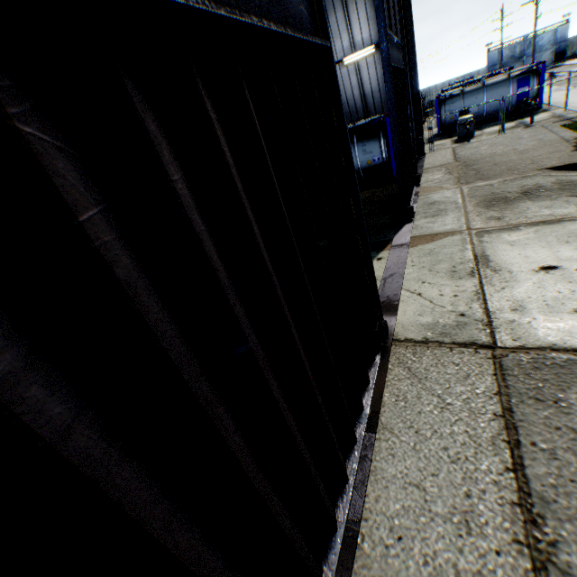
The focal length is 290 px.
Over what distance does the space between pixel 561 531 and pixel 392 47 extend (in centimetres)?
1095

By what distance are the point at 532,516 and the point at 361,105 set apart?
1919 centimetres

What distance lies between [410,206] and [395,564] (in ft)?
29.6

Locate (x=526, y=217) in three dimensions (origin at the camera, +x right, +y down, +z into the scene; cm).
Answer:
(613, -183, 744)

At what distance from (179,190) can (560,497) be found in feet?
13.7

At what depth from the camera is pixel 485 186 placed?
1020cm

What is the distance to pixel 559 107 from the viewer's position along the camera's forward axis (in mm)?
19125

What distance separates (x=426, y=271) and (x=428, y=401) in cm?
360

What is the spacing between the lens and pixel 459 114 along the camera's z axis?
21.7 metres

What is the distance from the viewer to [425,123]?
116ft

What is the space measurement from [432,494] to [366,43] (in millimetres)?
19014

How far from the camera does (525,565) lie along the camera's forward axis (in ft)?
8.02

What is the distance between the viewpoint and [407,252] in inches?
302

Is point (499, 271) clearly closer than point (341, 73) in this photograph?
Yes

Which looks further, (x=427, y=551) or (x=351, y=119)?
(x=351, y=119)

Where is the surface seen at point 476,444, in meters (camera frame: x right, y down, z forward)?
(2.17, 1.81, 3.33)

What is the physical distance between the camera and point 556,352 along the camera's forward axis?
4000 mm

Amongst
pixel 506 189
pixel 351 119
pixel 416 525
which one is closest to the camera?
pixel 416 525

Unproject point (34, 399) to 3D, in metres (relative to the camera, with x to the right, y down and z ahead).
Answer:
(-0.79, 0.35, 0.90)

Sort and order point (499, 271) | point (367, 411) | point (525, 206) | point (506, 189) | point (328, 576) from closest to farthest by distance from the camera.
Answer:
point (328, 576) → point (367, 411) → point (499, 271) → point (525, 206) → point (506, 189)

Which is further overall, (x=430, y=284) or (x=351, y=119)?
(x=351, y=119)

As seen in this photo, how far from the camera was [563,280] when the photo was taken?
5.13 metres

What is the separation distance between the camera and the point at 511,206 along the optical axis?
26.9ft
